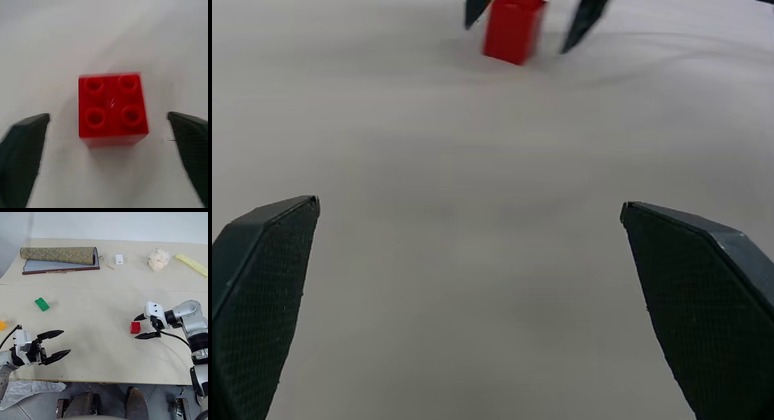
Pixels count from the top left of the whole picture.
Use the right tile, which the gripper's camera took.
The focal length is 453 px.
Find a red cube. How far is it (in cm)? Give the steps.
Position in the image: (515, 24)
Edge pixels: (489, 19), (540, 32)
Apparent size = √((540 - 489)² + (32 - 19)²) = 53 px
Real size ≈ 3.7 cm
Depth = focal length × real size / apparent size = 453 × 3.7 / 53 = 31.6 cm
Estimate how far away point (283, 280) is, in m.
0.079
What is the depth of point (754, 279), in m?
0.065
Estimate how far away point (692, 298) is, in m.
0.076
